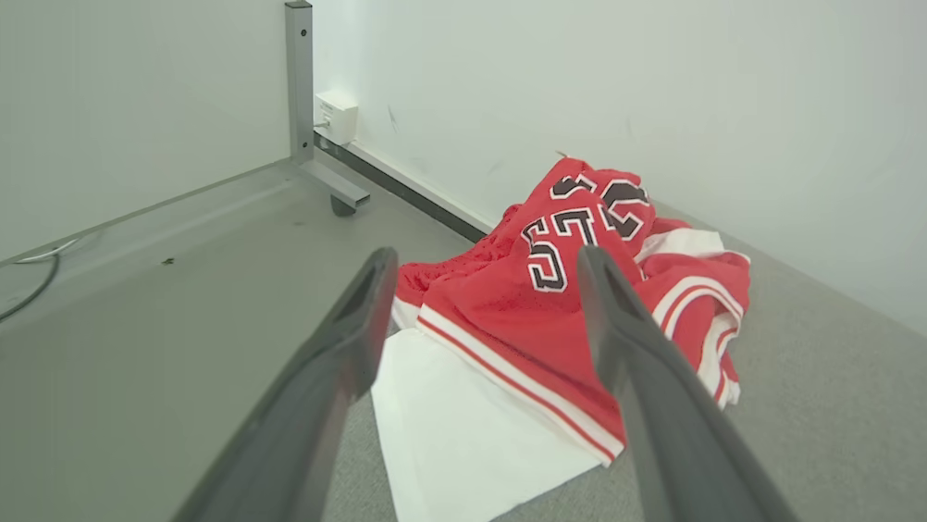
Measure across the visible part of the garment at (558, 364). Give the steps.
Real size ≈ 19.6 cm
Endpoints: (493, 232), (607, 464)
Size in the image = √((607 - 493)² + (464 - 232)²) = 258 px
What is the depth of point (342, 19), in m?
0.921
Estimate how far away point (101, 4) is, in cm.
57.7
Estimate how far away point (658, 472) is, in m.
0.063
